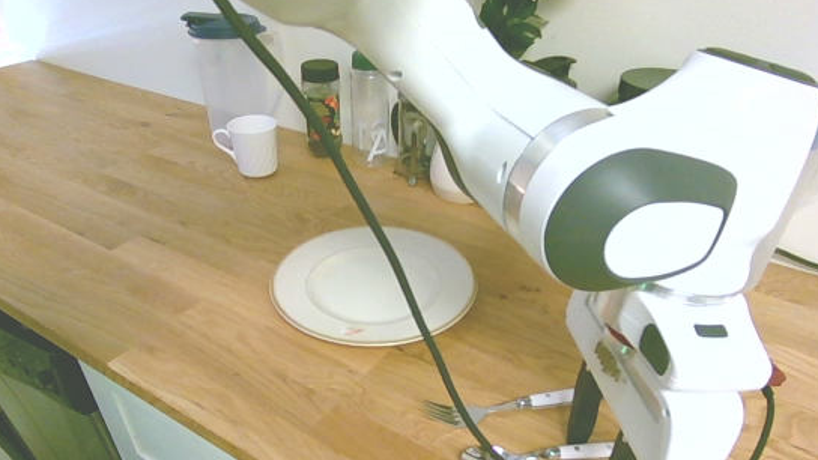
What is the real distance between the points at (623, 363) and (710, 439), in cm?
8.7
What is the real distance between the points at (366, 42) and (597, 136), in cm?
13.1
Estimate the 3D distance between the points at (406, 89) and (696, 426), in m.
0.27
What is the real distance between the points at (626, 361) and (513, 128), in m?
0.20
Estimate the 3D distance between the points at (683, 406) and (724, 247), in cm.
9.8
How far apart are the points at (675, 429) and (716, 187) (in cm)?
14.9
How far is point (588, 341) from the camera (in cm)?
49.7
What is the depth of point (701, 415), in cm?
36.2
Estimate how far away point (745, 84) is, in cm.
30.4
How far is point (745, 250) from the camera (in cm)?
35.5
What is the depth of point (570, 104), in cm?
33.9
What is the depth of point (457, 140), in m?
0.39
